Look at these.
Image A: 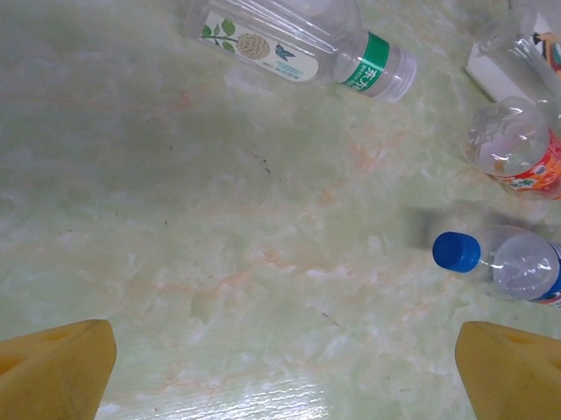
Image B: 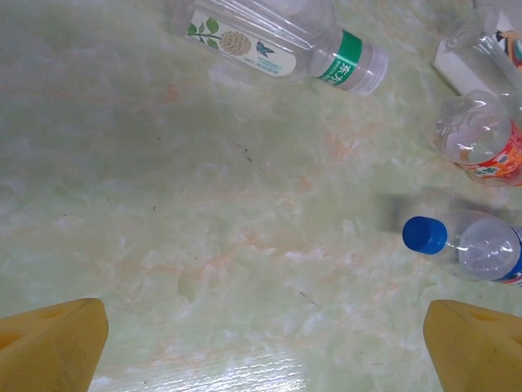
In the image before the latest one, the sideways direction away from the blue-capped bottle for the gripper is left.
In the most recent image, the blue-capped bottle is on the right.
